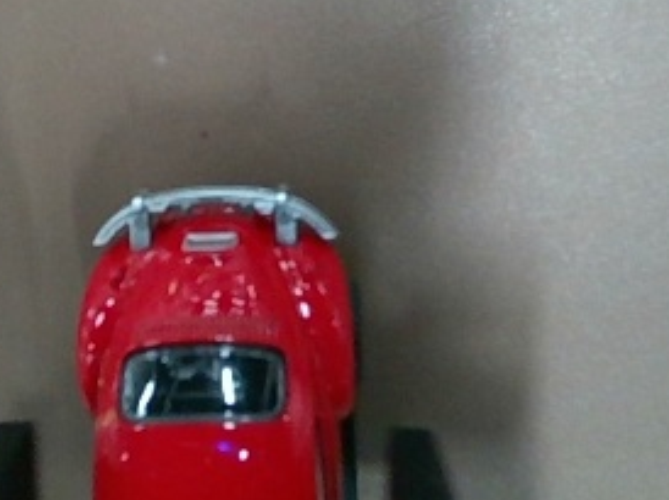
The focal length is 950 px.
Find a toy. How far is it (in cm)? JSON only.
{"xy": [213, 347], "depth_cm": 13.6}
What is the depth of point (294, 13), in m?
0.159
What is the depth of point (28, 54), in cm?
16.3
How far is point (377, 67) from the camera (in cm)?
16.0
